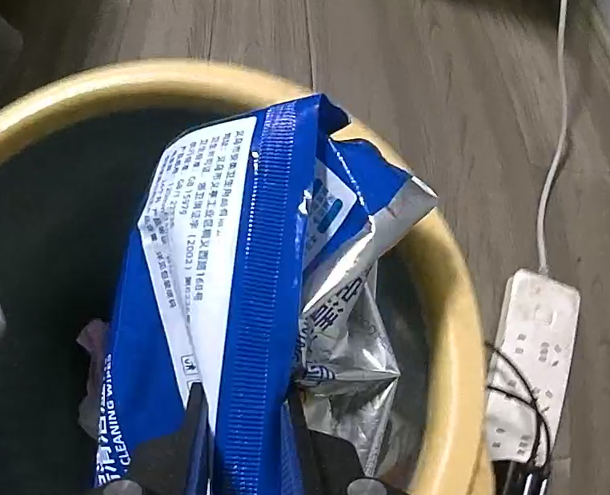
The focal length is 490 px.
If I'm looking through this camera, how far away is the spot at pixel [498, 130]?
I'd say 518 millimeters.
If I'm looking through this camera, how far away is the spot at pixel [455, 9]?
I'd say 598 millimeters.
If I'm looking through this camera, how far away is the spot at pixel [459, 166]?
I'd say 497 millimeters.
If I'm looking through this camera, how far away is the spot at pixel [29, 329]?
I'd say 269 millimeters.
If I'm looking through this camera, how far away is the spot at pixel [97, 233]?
I'd say 268 millimeters.
